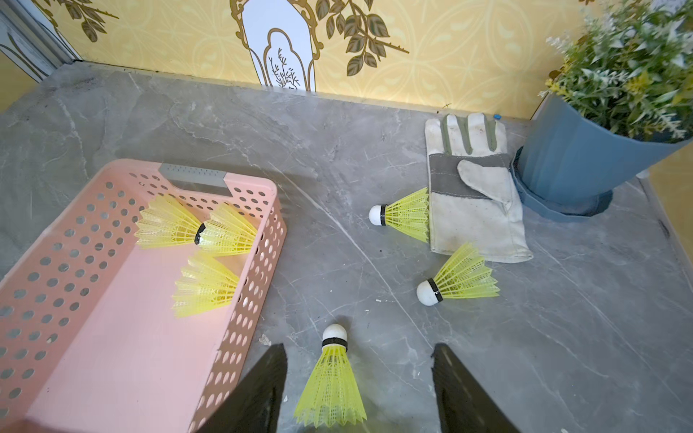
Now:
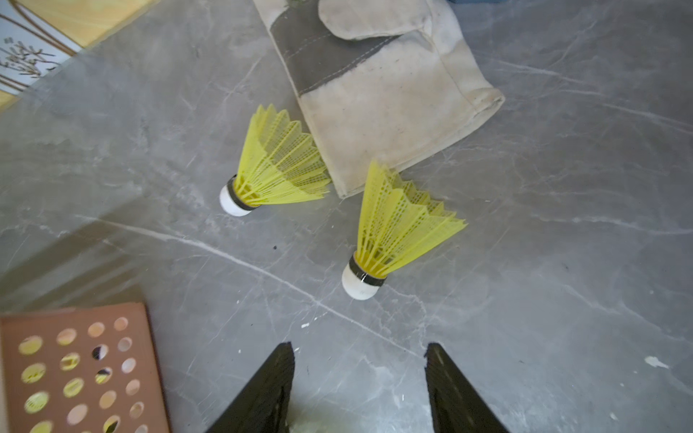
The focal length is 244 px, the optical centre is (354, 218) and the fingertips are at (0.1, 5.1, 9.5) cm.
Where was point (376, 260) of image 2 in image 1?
[447, 284]
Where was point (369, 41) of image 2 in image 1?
[476, 192]
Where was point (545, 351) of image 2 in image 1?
[509, 393]
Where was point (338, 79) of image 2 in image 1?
[453, 197]
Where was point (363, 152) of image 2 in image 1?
[453, 236]
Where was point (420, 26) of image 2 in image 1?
[505, 202]
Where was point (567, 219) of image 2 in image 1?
[543, 333]
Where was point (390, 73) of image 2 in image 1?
[480, 212]
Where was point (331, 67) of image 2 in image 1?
[452, 190]
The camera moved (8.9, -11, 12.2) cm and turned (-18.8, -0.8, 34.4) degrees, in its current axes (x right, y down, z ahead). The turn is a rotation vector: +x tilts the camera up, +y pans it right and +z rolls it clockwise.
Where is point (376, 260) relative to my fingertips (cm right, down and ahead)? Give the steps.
Match in image 1: (447, 284)
Lens distortion: small
Corrected for the turn = (447, 284) rotated by (18.8, 0.8, -34.4) degrees = (449, 142)
Shift in y = 142 − 260 = -118 px
Pixels from centre = 142 − 218 = -76 px
Depth = (focal length × move down − pixels from centre × move ahead) ÷ shift = (244 × (-11) − (-76) × 12.2) ÷ (-118) = (-2684 − (-927.2)) ÷ (-118) = -1756.8 ÷ (-118) = 14.9 cm
Right of the camera ≈ 1.3 cm
Down from the camera ≈ 2.4 cm
From the fingertips = (right, down, depth) − fingertips = (1.3, 2.4, 14.9) − (0.1, 5.1, 9.5) = (1.2, -2.7, 5.4) cm
If I closed now, would that point be between the fingertips? no
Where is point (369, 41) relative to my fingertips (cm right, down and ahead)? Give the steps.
Match in image 1: (476, 192)
Lens distortion: small
Corrected for the turn = (476, 192) rotated by (18.8, 0.8, -34.4) degrees = (431, 30)
Shift in x = 431 − 369 = 62 px
Pixels from centre = 431 − 354 = 77 px
Depth = (focal length × move right − pixels from centre × move ahead) ÷ shift = (244 × 8.9 − 77 × 12.2) ÷ 62 = (2171.6 − 939.4) ÷ 62 = 1232.2 ÷ 62 = 19.9 cm
Right of the camera ≈ 1.2 cm
Down from the camera ≈ -13.5 cm
From the fingertips = (right, down, depth) − fingertips = (1.2, -13.5, 19.9) − (0.1, 5.1, 9.5) = (1.1, -18.6, 10.4) cm
If I closed now, would that point be between the fingertips? no
